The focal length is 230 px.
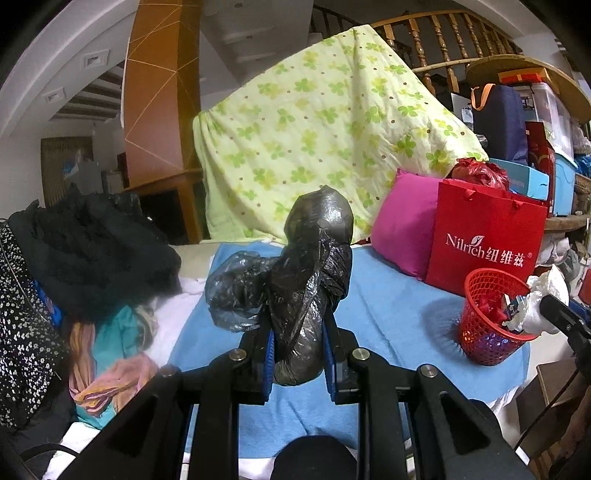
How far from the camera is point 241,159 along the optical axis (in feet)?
3.745

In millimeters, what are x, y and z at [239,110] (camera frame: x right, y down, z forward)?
(-317, -812, 1090)

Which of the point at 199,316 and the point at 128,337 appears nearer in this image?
the point at 128,337

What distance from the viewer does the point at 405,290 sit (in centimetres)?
63.3

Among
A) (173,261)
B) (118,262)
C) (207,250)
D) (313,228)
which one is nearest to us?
(313,228)

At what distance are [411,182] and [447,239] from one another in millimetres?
340

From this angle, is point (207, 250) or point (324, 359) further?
point (207, 250)

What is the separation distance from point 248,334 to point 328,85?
1392 mm

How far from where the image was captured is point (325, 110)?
108.5 centimetres

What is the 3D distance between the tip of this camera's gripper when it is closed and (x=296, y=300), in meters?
0.030

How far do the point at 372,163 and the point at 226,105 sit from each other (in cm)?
89.1

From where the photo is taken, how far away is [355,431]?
0.927 feet

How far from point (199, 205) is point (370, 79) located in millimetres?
1169

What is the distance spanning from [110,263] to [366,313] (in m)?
0.781

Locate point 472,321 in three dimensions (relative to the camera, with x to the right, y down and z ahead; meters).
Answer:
(0.360, 0.139, 0.339)

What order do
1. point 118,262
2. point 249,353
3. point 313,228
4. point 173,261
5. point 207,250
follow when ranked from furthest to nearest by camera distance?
point 207,250
point 173,261
point 118,262
point 313,228
point 249,353

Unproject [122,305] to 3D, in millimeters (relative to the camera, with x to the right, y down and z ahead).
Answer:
(-516, 157, 518)

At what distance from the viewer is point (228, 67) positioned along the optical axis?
2846 mm

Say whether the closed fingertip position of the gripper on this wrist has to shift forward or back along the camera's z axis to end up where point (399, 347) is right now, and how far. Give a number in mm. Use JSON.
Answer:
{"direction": "forward", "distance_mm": 302}

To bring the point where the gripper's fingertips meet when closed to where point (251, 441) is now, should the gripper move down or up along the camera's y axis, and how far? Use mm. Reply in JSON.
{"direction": "down", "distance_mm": 284}

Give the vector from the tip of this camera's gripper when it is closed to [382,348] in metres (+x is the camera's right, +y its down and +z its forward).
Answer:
(0.193, 0.176, 0.309)

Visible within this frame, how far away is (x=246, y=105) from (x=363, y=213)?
91.3 centimetres

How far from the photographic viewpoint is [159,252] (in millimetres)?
717

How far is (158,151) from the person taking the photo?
941mm

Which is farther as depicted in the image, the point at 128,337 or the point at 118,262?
the point at 118,262

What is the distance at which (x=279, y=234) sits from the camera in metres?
1.107

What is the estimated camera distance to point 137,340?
0.477m
